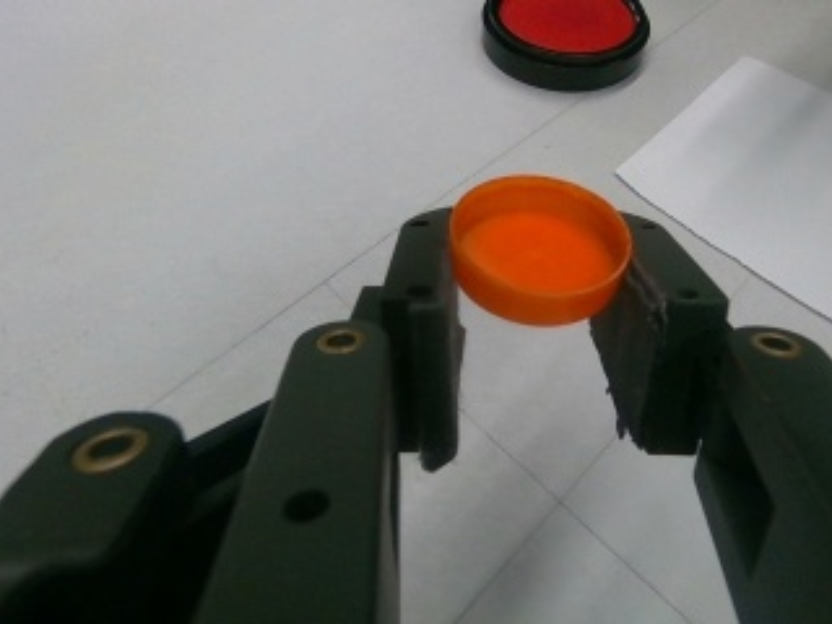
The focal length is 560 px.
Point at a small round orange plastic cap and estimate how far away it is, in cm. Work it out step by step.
Pixel: (539, 237)
Edge pixels: (451, 250), (630, 250)
Size in the image = 630 − 451 = 179 px
Physical size ≈ 3.2 cm
Depth = focal length × physical size / size in the image = 560 × 3.2 / 179 = 10.0 cm
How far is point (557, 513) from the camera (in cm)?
13.4
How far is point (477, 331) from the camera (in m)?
0.16
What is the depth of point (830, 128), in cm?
21.6
